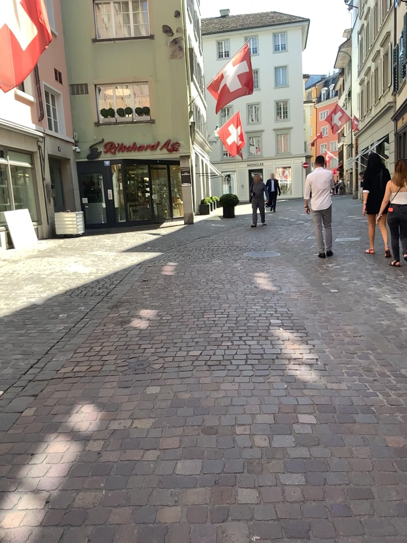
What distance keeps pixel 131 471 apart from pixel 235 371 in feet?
4.16

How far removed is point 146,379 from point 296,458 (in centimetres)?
134

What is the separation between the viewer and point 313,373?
320 cm

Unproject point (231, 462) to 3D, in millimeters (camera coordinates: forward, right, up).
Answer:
(2207, 130, -935)

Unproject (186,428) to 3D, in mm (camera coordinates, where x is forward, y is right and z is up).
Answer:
(2539, -99, -886)

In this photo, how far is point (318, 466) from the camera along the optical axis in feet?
7.04

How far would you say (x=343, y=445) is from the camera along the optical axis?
231 centimetres

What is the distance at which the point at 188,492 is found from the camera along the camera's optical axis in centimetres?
200

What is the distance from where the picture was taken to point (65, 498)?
2.02 meters

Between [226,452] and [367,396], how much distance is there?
105cm

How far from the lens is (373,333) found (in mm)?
4020

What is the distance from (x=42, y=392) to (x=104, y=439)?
888 millimetres

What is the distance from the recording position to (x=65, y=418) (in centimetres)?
276

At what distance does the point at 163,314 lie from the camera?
4.87 meters

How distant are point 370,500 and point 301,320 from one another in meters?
2.57

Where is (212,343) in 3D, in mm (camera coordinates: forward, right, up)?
(3879, 65, -629)

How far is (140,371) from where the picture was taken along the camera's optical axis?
339cm
